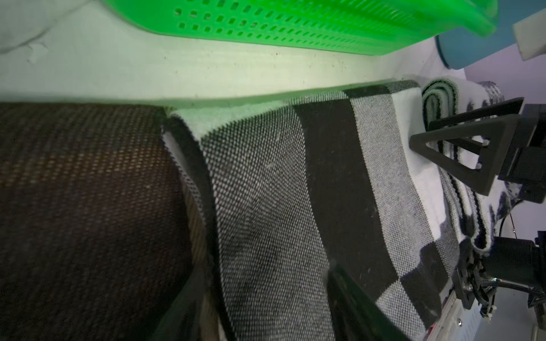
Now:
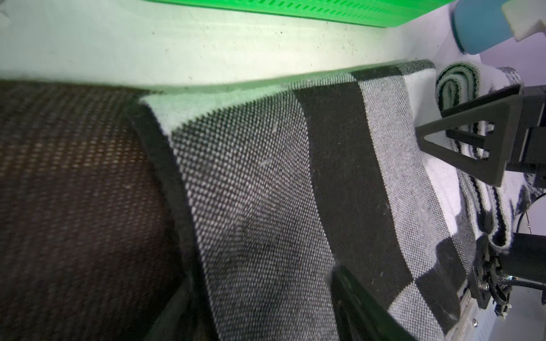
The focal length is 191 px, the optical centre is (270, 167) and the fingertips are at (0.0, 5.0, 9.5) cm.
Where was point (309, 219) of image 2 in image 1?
[304, 217]
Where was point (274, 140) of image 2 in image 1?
[277, 147]
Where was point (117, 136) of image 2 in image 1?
[139, 145]
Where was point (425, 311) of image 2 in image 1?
[409, 306]
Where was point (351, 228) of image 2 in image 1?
[341, 227]
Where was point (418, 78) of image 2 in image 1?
[404, 95]
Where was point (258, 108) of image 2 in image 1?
[265, 120]
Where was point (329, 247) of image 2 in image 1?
[322, 243]
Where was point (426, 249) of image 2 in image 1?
[410, 250]
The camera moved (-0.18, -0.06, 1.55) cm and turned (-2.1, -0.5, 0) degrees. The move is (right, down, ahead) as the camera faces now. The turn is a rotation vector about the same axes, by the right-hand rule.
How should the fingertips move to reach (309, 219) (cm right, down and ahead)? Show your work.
In image 1: (304, 217)
Lens distortion: small
With the camera's turn undone = (304, 217) rotated by (2.1, 0.5, 0) degrees = (305, 210)
Disparity in y = 210 - 219 = -9 px, too small to triangulate
Depth ~ 11.7 cm
Right of the camera ~ 2.4 cm
Down from the camera ~ 3.0 cm
Offset = (right, down, depth) - fingertips = (2.4, 3.0, 11.7) - (0.0, 5.0, 9.5) = (2.4, -2.0, 2.2) cm
Between the fingers? no
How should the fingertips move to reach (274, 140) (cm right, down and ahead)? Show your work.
In image 1: (277, 147)
Lens distortion: small
With the camera's turn undone = (277, 147) rotated by (2.1, 0.5, 0) degrees = (279, 140)
Disparity in x = 279 - 274 = 5 px, too small to triangulate
Depth ~ 10.5 cm
Right of the camera = (x - centre x) * depth / focal length = (274 - 270) * 10.5 / 191 = 0.2 cm
Down from the camera = (y - centre y) * depth / focal length = (140 - 167) * 10.5 / 191 = -1.5 cm
Offset = (right, down, depth) - fingertips = (0.2, -1.5, 10.5) - (0.0, 5.0, 9.5) = (0.2, -6.5, 1.0) cm
Between the fingers? no
